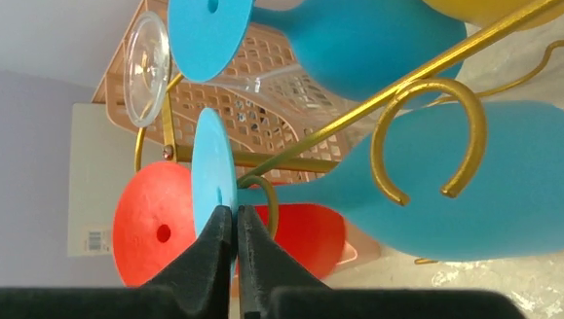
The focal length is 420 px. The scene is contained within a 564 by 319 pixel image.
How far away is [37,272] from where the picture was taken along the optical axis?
70.0 centimetres

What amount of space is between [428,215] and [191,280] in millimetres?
117

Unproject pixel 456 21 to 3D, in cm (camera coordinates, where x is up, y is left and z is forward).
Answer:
(8.2, -10.3, 26.4)

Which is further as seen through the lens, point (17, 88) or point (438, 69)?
point (17, 88)

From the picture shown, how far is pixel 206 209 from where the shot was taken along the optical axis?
18.0cm

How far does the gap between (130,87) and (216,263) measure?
0.694 feet

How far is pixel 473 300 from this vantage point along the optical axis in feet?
0.117

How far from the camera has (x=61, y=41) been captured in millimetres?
636

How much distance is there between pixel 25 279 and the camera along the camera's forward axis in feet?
2.252

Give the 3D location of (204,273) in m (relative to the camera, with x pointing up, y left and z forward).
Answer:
(-0.023, 0.016, 0.084)

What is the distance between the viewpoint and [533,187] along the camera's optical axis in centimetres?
18.3

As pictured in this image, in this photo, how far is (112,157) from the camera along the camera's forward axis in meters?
0.608

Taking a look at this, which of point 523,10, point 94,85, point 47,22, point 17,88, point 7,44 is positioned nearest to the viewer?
point 523,10

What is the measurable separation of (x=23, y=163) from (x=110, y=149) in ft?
0.776

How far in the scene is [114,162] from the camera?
606 mm

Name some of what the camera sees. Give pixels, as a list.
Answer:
- blue wine glass [212,172]

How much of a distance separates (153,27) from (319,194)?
0.150 meters

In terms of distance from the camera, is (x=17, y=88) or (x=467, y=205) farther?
(x=17, y=88)
